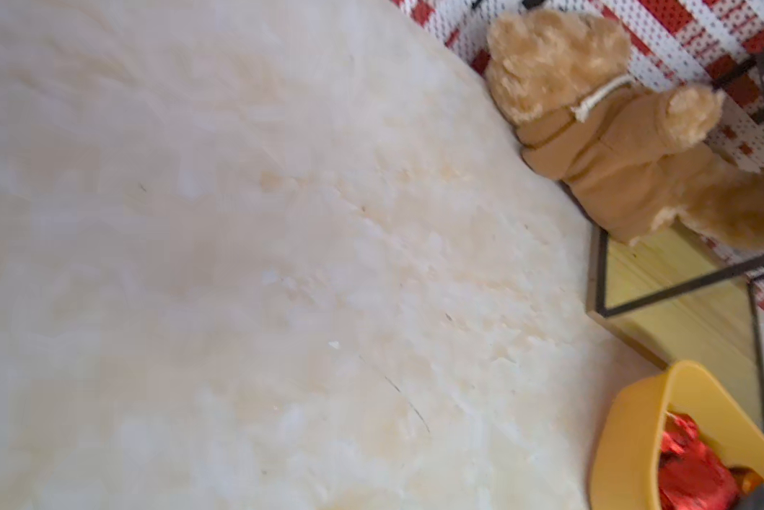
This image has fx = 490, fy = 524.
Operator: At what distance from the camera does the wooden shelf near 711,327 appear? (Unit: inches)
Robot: 22.1 inches.
